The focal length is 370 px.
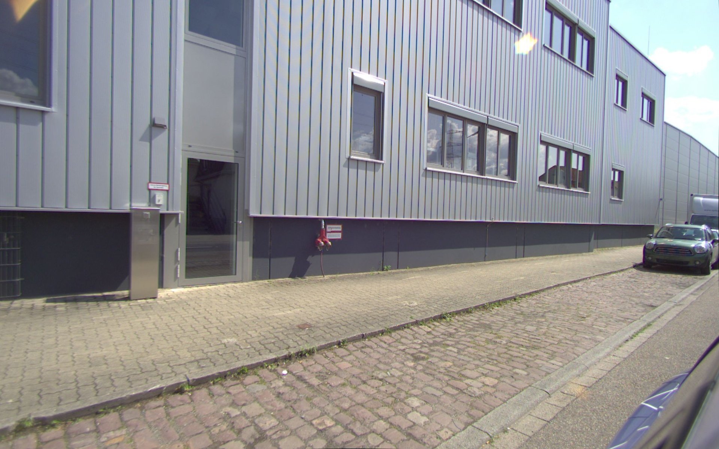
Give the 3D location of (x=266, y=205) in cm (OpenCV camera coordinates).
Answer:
(-167, -26, 700)

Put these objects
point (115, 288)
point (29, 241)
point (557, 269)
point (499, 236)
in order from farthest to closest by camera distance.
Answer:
point (499, 236) > point (557, 269) > point (115, 288) > point (29, 241)

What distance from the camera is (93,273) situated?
546cm

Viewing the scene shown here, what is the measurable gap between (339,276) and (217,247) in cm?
295

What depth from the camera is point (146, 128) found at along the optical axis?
5619 mm

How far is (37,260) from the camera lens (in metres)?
5.11

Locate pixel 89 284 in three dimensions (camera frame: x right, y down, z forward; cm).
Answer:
(-390, 91, 546)

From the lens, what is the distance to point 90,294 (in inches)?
215

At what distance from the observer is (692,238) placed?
12481mm

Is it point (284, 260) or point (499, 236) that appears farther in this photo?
point (499, 236)

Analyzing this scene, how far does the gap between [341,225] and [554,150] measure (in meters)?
13.2

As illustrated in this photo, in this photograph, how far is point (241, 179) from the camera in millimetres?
6819

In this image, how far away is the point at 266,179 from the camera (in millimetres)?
6993

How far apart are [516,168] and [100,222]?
11.5 m

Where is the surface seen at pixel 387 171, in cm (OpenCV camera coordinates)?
(78, -111, 885)

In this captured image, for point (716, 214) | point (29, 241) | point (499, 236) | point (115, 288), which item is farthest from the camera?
point (716, 214)

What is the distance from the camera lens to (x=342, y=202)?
8.08m

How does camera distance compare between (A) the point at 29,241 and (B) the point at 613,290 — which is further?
(B) the point at 613,290

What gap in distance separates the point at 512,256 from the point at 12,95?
42.1 feet

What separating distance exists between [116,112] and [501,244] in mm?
10959

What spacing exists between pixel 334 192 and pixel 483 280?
12.4 ft

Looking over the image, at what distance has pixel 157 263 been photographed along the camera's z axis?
5482 millimetres
